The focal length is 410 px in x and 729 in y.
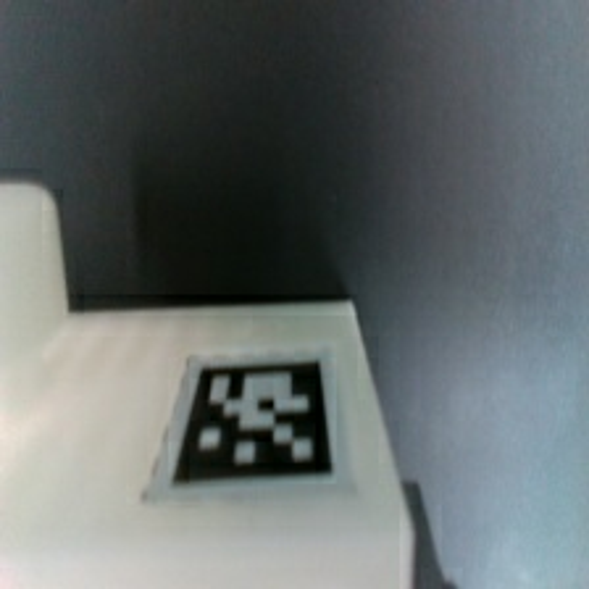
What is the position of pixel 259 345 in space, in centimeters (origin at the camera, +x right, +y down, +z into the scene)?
(-0.7, 0.6, 7.6)

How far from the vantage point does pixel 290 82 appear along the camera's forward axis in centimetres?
7.8

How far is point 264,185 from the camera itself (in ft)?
0.27

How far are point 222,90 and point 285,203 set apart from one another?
0.02 meters

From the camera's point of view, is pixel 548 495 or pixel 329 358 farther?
pixel 548 495

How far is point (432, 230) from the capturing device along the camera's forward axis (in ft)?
0.27

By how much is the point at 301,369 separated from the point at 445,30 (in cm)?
4.4

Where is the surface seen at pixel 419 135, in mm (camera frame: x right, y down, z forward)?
(23, -17, 80)

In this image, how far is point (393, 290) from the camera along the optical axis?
0.280ft

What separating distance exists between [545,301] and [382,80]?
4.3cm

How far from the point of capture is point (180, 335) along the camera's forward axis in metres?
0.08

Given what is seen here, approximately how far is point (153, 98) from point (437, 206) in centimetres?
5.6

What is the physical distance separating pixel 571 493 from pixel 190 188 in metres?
0.09

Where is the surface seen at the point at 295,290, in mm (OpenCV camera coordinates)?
(-1, 0, 85)

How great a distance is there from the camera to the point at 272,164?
8.0 centimetres

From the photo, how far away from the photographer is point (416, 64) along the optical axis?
0.08 meters

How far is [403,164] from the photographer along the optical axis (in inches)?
3.19

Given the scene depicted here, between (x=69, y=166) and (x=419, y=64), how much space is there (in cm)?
6.7

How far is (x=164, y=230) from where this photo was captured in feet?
0.27
